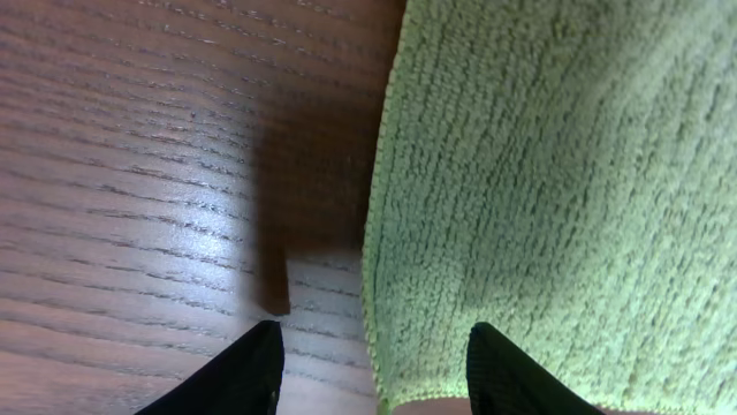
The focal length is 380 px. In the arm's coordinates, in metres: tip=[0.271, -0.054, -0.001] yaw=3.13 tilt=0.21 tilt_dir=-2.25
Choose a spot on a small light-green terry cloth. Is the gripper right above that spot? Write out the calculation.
Small light-green terry cloth: at (551, 228)
Going straight down, the gripper lands at: (363, 318)
Offset right in the image ≈ 0.053 m
Offset up in the image ≈ 0.025 m
Image right, in the arm's axes = (cos(yaw), sin(yaw)) = (cos(3.13), sin(3.13)) = (-1.000, 0.012)
Image up, in the arm's axes = (-sin(yaw), cos(yaw)) = (-0.012, -1.000)
Move = offset right * image right + offset up * image up = 0.053 * (-1.000, 0.012) + 0.025 * (-0.012, -1.000) = (-0.053, -0.024) m
Goal = tip + move = (0.271, -0.054) + (-0.053, -0.024) = (0.218, -0.078) m
Length of the move = sqrt((-0.053)^2 + (-0.024)^2) = 0.058 m
Lined up (within 0.02 m)? 0.058 >= 0.02, so no
